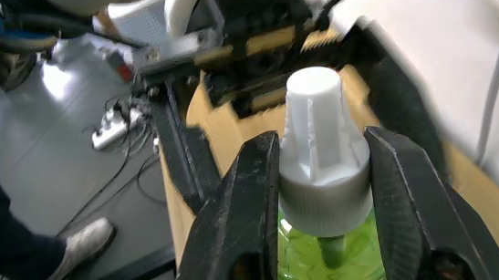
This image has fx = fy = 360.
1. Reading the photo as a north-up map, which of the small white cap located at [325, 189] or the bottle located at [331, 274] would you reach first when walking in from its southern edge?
The bottle.
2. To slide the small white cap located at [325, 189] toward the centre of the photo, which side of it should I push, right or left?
Right.
